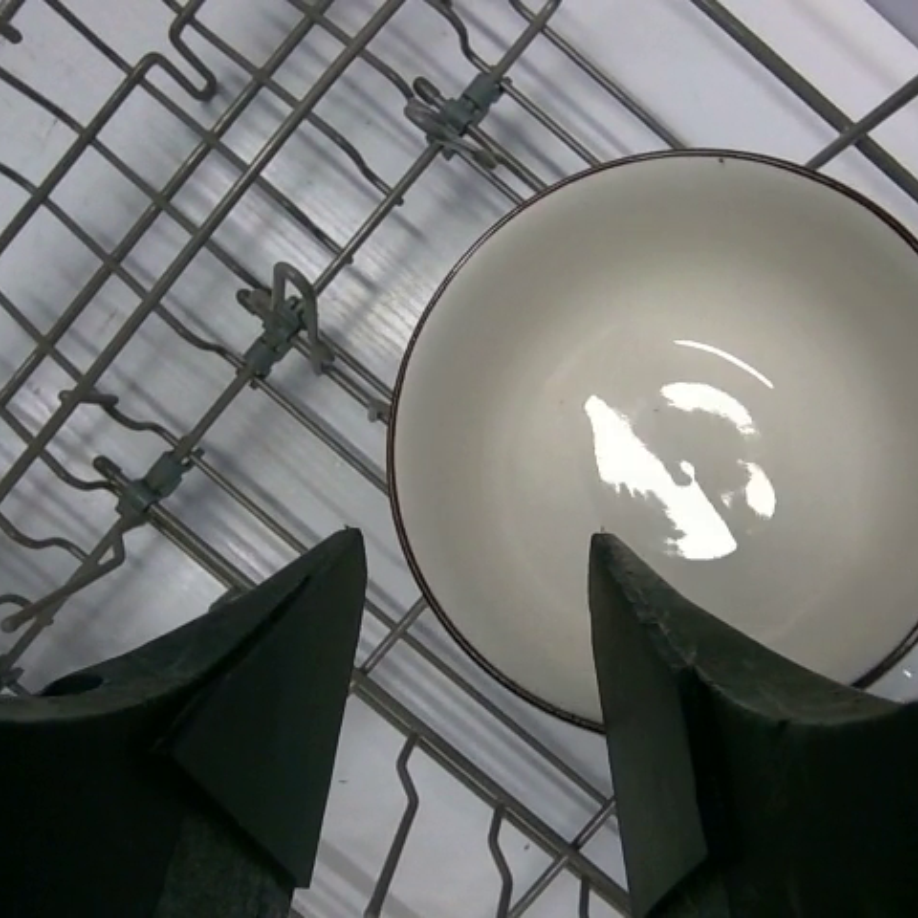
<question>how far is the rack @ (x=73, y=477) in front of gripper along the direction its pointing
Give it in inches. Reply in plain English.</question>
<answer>Close to 4.0 inches.</answer>
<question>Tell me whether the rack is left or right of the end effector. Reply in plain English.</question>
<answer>Left, judging by the image.</answer>
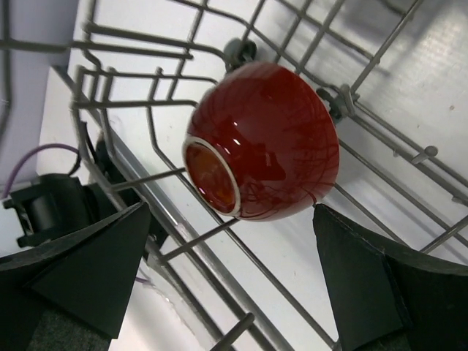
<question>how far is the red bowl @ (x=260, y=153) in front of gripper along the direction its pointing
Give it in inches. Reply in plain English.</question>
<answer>Close to 1.2 inches.</answer>
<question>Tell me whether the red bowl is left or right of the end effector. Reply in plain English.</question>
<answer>Right, judging by the image.</answer>
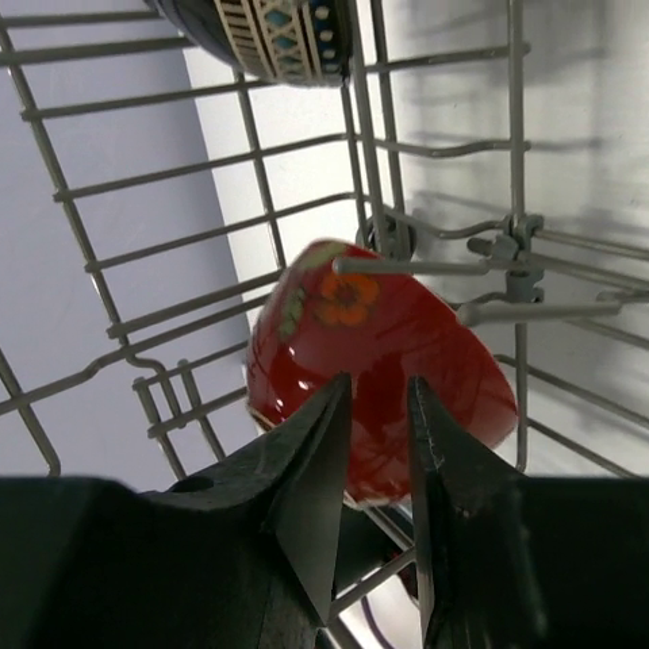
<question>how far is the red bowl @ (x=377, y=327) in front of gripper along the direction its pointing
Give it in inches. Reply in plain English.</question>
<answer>Close to 1.0 inches.</answer>
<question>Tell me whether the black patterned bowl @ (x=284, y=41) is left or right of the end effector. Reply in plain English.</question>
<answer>Left, judging by the image.</answer>
